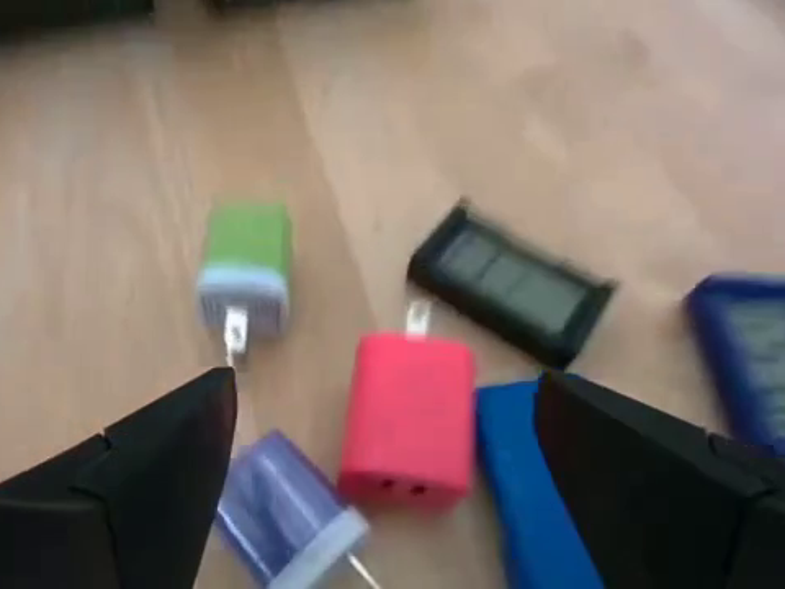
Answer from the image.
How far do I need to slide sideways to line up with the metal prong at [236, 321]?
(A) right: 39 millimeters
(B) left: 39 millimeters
(B)
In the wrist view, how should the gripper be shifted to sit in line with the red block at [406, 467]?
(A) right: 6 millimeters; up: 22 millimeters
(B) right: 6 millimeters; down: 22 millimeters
(B)
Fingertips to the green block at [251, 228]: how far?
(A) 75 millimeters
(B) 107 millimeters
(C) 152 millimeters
(A)
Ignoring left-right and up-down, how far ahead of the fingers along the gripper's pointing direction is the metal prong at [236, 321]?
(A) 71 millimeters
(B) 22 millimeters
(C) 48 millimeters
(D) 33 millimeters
(C)
